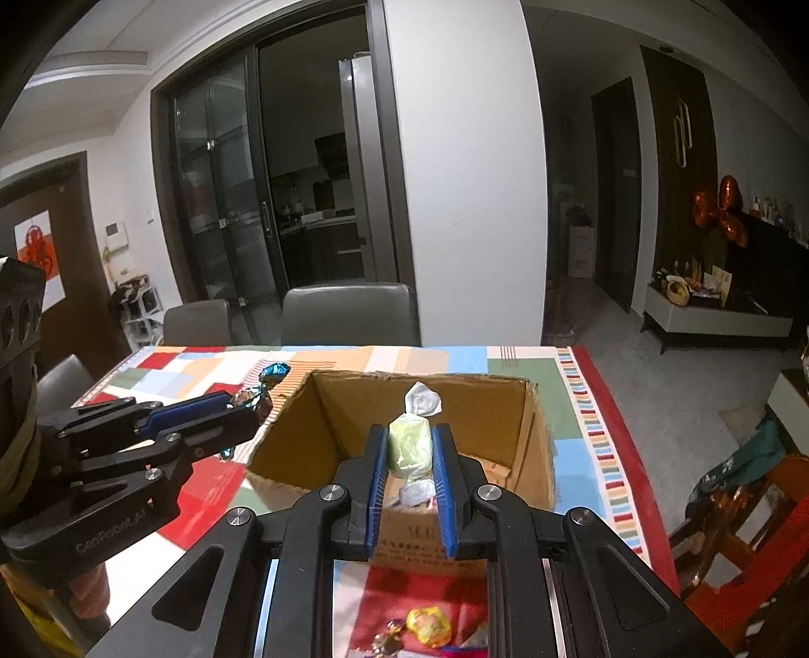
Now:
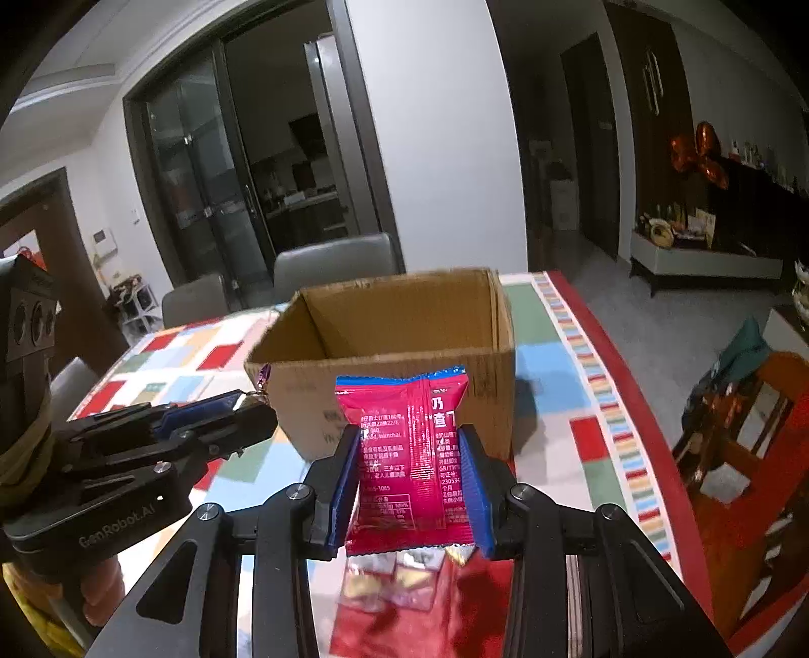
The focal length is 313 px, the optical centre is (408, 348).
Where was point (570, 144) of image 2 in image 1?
[592, 189]
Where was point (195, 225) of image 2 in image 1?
[208, 234]
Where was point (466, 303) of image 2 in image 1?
[496, 409]
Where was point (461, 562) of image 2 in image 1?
out of view
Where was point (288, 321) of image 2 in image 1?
[296, 405]
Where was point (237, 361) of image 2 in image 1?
hidden
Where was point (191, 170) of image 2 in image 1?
[211, 176]
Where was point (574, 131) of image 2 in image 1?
[598, 177]
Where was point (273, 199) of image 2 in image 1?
[291, 214]
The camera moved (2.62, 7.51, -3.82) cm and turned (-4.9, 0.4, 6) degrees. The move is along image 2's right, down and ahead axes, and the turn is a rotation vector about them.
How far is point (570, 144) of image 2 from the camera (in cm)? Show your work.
Match in image 1: (592, 189)
Lens distortion: too large to triangulate
Depth by eye ≈ 249.0 cm
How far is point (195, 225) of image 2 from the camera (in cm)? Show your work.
Match in image 1: (208, 234)
Lens distortion: too large to triangulate
Depth by eye ≈ 148.4 cm
